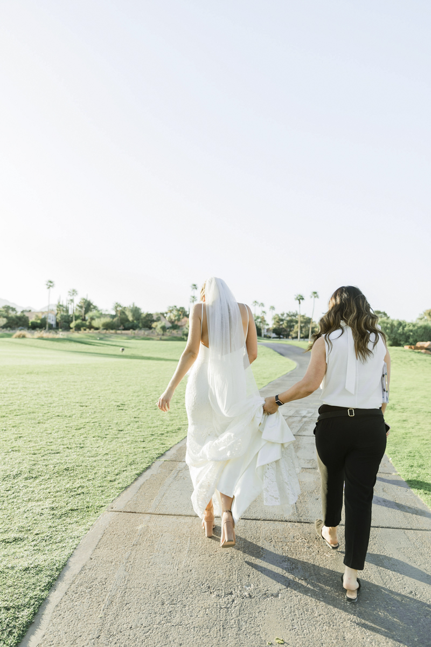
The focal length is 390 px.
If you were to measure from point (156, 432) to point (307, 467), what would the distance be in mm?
2643

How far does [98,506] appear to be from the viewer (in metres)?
3.43

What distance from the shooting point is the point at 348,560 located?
7.84 ft

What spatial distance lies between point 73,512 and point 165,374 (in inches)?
484

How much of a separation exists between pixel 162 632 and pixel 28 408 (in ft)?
22.1

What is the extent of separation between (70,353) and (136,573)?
2714 centimetres

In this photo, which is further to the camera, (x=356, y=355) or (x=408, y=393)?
(x=408, y=393)

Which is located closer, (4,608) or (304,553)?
(4,608)

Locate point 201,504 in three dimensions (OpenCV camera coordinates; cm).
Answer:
(-11, 134, 289)

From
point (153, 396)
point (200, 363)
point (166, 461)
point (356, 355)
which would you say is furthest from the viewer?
point (153, 396)

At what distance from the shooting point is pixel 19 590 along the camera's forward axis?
2262 millimetres

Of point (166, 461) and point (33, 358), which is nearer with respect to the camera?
point (166, 461)

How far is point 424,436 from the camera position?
6730 mm

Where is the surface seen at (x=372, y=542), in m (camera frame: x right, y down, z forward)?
(1.20, 1.67, 2.98)

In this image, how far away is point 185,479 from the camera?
4.13 m

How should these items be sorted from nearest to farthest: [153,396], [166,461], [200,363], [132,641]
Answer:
[132,641], [200,363], [166,461], [153,396]

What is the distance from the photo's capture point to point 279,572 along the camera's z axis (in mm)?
2545

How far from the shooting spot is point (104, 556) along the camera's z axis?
265cm

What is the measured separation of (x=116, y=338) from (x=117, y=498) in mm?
56089

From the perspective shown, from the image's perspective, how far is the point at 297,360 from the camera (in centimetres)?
2797

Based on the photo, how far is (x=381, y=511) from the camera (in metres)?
3.52

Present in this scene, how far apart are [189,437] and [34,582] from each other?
1.33 meters

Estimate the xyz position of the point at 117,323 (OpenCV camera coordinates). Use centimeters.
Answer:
(-1928, -5, 7638)
